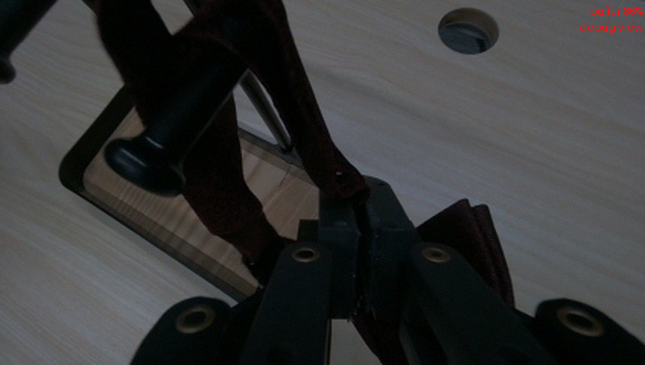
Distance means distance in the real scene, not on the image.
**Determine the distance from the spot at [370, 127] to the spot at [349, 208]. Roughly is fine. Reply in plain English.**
Straight line: 18 centimetres.

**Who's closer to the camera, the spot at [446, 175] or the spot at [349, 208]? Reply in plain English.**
The spot at [349, 208].

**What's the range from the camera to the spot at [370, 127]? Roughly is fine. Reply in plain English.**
It's roughly 26 centimetres from the lens.

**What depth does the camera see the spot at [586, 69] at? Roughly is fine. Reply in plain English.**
The depth is 26 centimetres.

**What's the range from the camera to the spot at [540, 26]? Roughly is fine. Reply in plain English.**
The camera is 28 centimetres from the spot at [540, 26].

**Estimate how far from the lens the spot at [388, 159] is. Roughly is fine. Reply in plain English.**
The spot at [388, 159] sits about 25 centimetres away.

